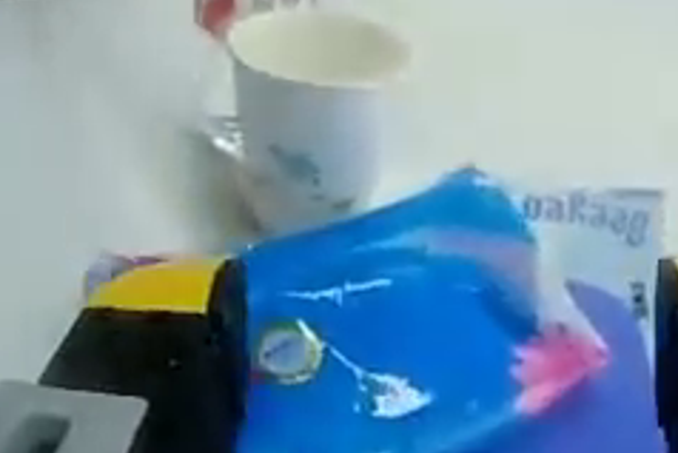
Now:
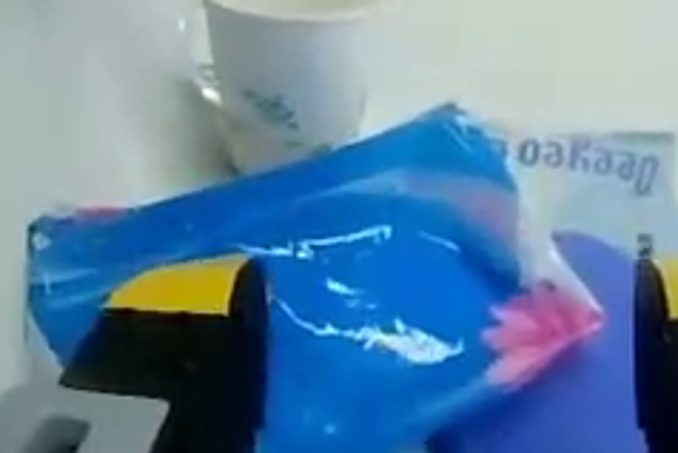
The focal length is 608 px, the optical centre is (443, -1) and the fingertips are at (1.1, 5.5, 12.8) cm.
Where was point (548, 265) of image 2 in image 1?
[561, 310]
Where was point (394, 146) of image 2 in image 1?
[420, 206]
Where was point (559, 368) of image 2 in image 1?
[574, 398]
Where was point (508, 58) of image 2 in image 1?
[504, 112]
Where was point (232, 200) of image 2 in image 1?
[269, 256]
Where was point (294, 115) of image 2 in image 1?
[319, 172]
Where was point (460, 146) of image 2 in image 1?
[480, 206]
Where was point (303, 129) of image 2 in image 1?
[325, 185]
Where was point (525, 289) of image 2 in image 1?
[541, 331]
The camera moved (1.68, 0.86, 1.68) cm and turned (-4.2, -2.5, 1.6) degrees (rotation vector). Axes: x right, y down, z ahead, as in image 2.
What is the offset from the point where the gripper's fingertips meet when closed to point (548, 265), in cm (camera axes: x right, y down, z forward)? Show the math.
Same point in image 1: (561, 310)
Lens distortion: too large to triangulate
Depth ≈ 14.7 cm
Right of the camera ≈ 2.7 cm
Down from the camera ≈ 7.0 cm
Offset = (right, down, depth) - fingertips = (2.7, 7.0, 14.7) - (1.1, 5.5, 12.8) = (1.6, 1.5, 1.9) cm
Between the fingers? no
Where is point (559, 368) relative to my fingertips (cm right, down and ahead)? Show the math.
Same point in image 1: (574, 398)
Lens distortion: too large to triangulate
Depth ≈ 14.4 cm
Right of the camera ≈ 3.2 cm
Down from the camera ≈ 10.3 cm
Offset = (right, down, depth) - fingertips = (3.2, 10.3, 14.4) - (1.1, 5.5, 12.8) = (2.1, 4.8, 1.6) cm
Between the fingers? no
